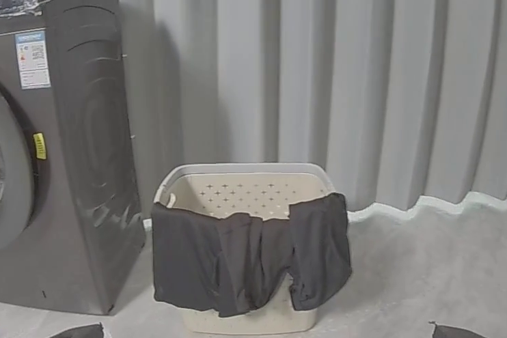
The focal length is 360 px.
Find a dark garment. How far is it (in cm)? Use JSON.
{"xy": [225, 266], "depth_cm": 66.9}
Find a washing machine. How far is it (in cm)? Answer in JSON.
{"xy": [2, 91], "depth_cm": 63.1}
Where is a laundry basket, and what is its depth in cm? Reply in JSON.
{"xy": [221, 190], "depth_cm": 92.8}
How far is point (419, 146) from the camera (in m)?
1.246
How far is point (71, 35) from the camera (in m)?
0.680
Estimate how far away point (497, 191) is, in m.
1.346
